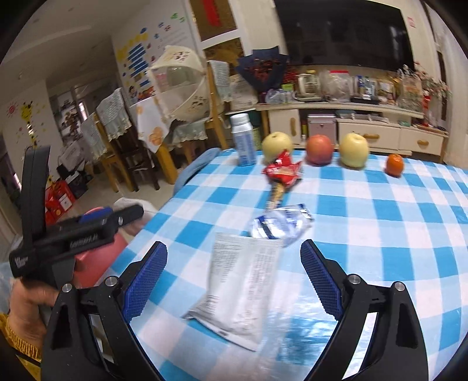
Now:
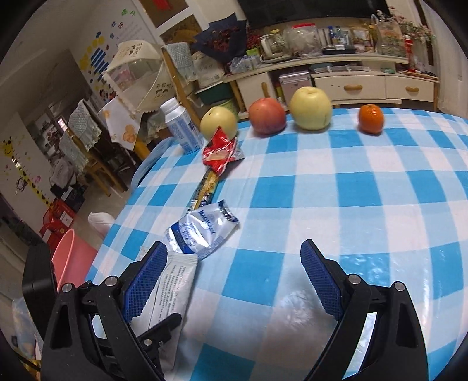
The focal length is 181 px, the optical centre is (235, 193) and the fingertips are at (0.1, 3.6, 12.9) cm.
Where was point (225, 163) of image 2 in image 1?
[294, 178]
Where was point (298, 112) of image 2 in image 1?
[347, 152]
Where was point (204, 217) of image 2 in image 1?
[287, 214]
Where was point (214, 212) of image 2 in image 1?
[296, 211]
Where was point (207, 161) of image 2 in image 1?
[276, 174]
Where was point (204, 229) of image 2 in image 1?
[288, 222]
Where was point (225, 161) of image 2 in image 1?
[294, 177]
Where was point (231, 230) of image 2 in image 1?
[306, 227]
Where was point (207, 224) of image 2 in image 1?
[291, 219]
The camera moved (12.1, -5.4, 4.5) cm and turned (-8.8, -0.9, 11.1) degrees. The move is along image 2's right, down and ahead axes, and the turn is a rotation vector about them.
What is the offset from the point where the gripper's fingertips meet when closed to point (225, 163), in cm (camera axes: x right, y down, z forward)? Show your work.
Same point in image 1: (294, 178)
Lens distortion: small
Without the rotation = (294, 178) rotated by (8.8, 0.9, -11.1) degrees = (292, 138)
Shift in x = 292 − 225 = 67 px
Pixels from centre = 292 − 235 = 57 px
Depth = (focal length × move right − pixels from centre × move ahead) ÷ shift = (181 × 12.1 − 57 × 4.5) ÷ 67 = (2190.1 − 256.5) ÷ 67 = 1933.6 ÷ 67 = 28.9 cm
Right of the camera = (x − centre x) × depth ÷ focal length = (225 − 235) × 28.9 ÷ 181 = -1.6 cm
Down from the camera = (y − centre y) × depth ÷ focal length = (163 − 193) × 28.9 ÷ 181 = -4.8 cm
From the fingertips = (right, down, depth) − fingertips = (-1.6, -4.8, 28.9) − (0.1, 3.6, 12.9) = (-1.7, -8.4, 16.0) cm
Between the fingers? no
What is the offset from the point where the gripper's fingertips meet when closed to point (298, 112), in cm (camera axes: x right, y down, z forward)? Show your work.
Same point in image 1: (347, 152)
Lens distortion: too large to triangulate
Depth ≈ 27.2 cm
Right of the camera ≈ 10.8 cm
Down from the camera ≈ -13.8 cm
From the fingertips = (right, down, depth) − fingertips = (10.8, -13.8, 27.2) − (0.1, 3.6, 12.9) = (10.7, -17.4, 14.3) cm
Between the fingers? no
